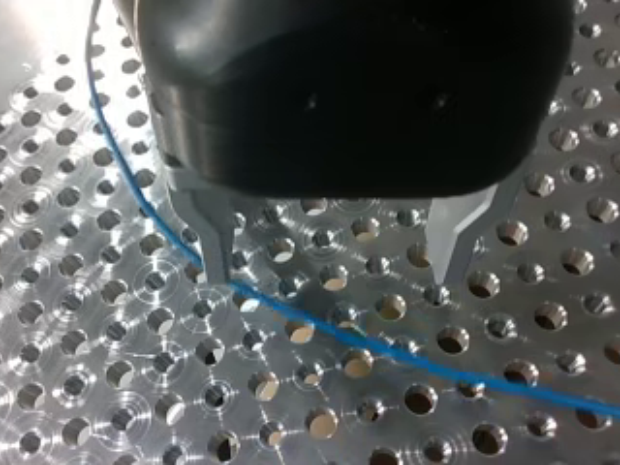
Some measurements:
Please verify whether the lens is less than 40 cm from the point at [41, 268]. Answer in JSON.
Answer:
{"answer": true}
The point at [97, 92]: how much farther than the point at [576, 324] (centimetres)? Answer in JSON.
Answer:
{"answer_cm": 6.6}
Which object lies further away from the lens, the point at [216, 402] or the point at [0, 163]? Answer in JSON.
Answer:
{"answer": "point at [0, 163]"}
